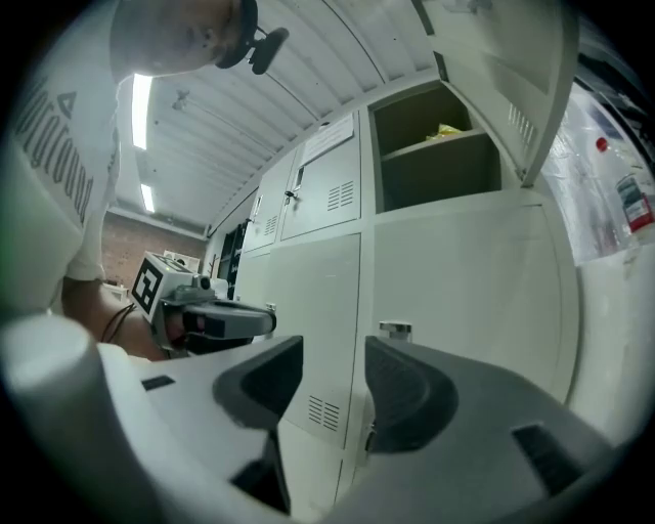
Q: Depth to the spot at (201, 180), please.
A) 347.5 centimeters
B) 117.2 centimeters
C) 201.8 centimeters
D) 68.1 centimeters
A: C) 201.8 centimeters
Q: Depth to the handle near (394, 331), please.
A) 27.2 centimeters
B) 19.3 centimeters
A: B) 19.3 centimeters
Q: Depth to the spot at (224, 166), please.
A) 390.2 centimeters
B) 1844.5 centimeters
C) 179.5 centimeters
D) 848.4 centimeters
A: C) 179.5 centimeters
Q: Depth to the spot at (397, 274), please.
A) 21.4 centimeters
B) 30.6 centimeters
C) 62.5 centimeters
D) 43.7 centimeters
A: A) 21.4 centimeters
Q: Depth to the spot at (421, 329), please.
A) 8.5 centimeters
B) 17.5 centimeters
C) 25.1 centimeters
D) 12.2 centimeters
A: B) 17.5 centimeters
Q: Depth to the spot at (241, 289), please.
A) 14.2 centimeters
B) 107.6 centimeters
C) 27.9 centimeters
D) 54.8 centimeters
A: D) 54.8 centimeters
